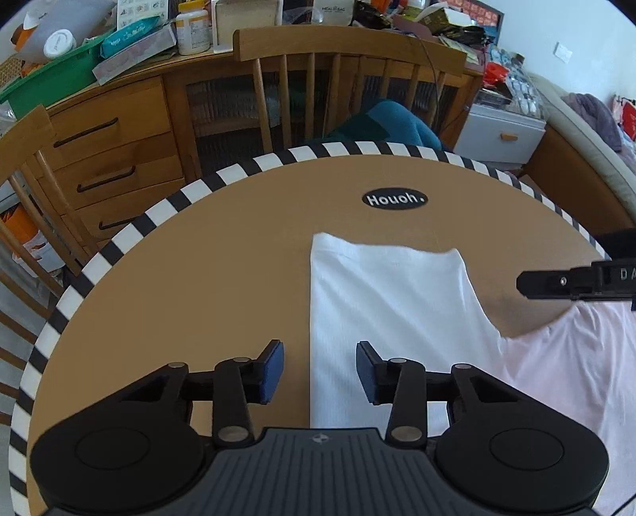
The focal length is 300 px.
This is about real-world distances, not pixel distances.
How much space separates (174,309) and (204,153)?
620 mm

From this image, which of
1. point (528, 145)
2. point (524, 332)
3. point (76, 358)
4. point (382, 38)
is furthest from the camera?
point (528, 145)

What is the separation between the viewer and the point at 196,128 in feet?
2.067

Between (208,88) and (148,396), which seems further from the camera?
(208,88)

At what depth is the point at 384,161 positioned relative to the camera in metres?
0.367

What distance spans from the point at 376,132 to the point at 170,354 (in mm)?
532

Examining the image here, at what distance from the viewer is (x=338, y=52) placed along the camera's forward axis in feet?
1.522

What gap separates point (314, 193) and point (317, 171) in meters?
0.042

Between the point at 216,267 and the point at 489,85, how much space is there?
105.2 centimetres

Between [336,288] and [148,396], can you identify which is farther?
[336,288]

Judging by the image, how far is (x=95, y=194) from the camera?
1.948 ft

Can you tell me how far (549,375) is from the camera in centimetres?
21.7

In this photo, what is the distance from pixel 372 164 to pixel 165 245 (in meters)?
0.267

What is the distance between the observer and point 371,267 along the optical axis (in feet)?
0.849

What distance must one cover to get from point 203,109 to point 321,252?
585 millimetres

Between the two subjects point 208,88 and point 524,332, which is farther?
point 208,88

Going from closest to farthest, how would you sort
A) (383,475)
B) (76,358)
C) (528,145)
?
(383,475) → (76,358) → (528,145)

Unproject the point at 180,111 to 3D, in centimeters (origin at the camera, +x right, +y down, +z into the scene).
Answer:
(-32.1, -37.7, 55.0)

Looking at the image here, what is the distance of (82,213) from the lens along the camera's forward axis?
61.5 centimetres

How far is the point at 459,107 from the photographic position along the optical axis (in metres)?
0.712

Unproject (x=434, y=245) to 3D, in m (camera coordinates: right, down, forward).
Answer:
(0.120, -0.031, 0.294)

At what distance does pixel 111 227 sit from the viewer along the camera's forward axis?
69.5 cm

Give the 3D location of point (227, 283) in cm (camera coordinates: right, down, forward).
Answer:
(-8.1, 0.7, 24.9)
